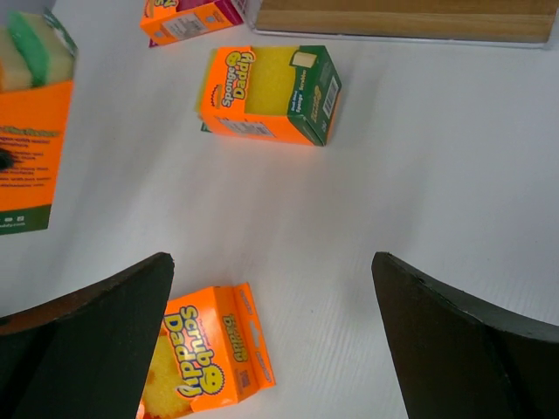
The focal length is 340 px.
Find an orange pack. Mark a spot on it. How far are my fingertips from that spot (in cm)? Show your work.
Where the fingertips would meet: at (270, 258), depth: about 14.9 cm
Orange pack: at (169, 21), depth: about 42.2 cm
Forward = object depth - fingertip depth = 42.2 - 14.9 = 27.3 cm
Right of the fingertips: about -13.3 cm
Down from the fingertips: about -25.8 cm
Distance = sqrt(forward^2 + right^2 + down^2) = sqrt(27.3^2 + (-13.3)^2 + (-25.8)^2) = 39.8 cm
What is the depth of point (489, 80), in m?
0.302
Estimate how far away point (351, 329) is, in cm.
30.5
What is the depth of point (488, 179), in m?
0.287
